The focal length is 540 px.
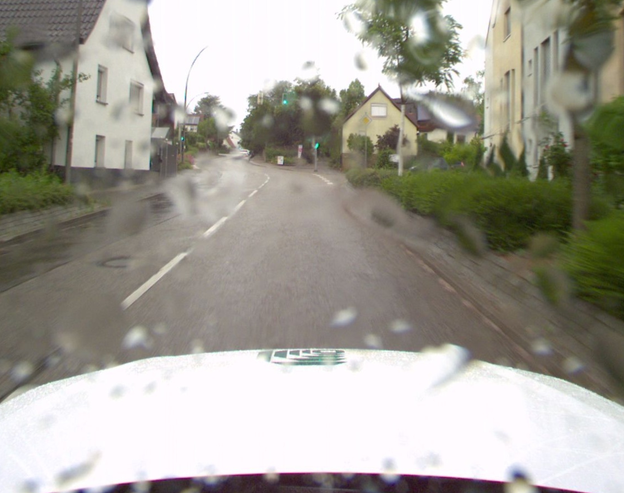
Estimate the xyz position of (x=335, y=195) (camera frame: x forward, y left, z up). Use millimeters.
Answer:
(17823, -740, 1695)

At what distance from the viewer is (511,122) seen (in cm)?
2224

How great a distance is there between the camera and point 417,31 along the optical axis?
44.7 feet

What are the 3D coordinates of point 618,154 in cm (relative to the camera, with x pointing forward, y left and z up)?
(975, -547, 166)

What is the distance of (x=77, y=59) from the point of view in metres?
15.2

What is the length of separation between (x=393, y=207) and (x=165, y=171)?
17.5 meters

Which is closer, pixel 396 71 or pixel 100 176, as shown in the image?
pixel 396 71

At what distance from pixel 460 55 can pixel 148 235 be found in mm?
10605

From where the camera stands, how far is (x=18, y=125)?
44.7ft

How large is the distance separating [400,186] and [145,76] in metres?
14.6

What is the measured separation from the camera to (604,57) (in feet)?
45.9

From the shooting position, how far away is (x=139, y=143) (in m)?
21.3

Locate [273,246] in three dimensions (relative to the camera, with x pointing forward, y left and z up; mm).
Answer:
(8522, 613, 37)

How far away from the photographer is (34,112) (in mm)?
14464

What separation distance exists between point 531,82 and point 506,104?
4274mm

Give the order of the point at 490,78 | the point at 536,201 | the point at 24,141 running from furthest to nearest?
the point at 490,78
the point at 24,141
the point at 536,201

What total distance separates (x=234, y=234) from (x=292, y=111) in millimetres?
56706

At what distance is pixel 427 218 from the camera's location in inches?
357

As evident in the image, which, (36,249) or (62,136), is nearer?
(36,249)

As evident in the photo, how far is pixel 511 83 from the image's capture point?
22.1 m

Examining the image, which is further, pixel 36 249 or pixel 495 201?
pixel 36 249

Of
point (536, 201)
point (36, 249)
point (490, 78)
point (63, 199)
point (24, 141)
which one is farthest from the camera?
point (490, 78)

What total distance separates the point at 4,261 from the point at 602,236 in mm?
9649
